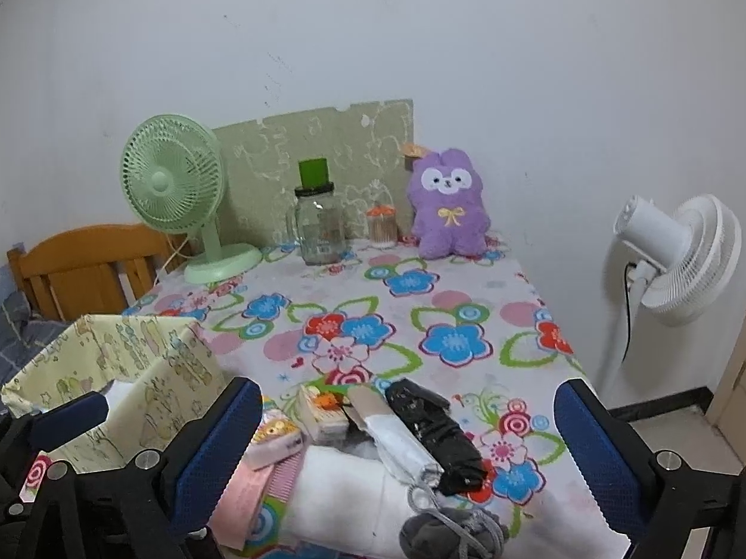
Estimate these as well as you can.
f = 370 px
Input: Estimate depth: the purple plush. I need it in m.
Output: 0.629
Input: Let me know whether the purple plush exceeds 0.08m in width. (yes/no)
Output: yes
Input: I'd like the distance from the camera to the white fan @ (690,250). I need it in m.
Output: 0.547
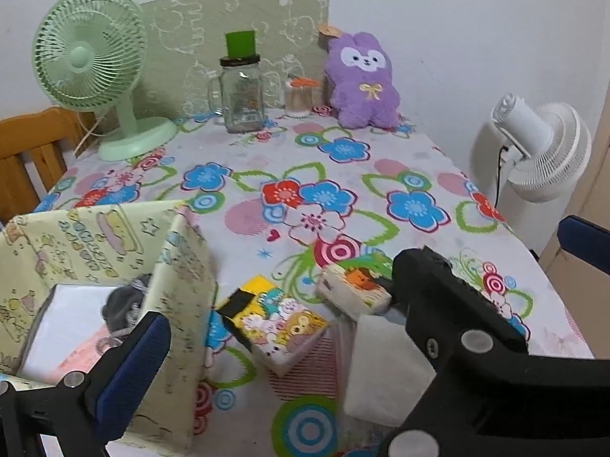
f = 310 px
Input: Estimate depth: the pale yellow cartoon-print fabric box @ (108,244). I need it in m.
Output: 0.219
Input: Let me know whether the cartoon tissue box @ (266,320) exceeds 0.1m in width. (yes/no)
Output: no
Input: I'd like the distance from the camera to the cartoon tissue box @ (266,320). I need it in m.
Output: 0.220
